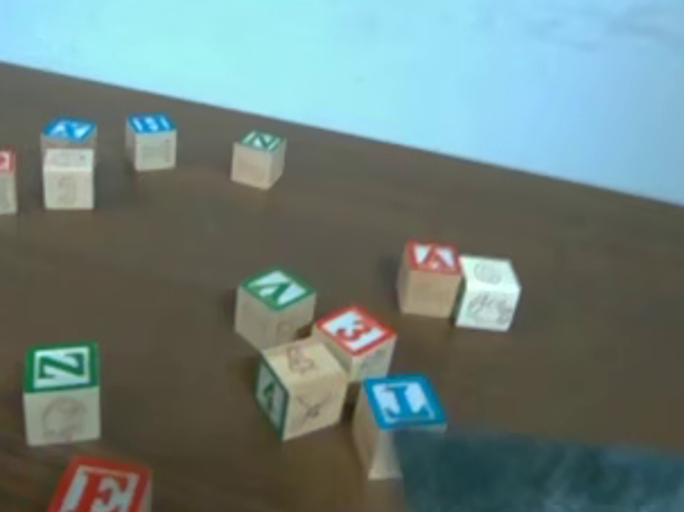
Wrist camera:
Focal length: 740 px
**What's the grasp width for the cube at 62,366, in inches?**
1.2 inches

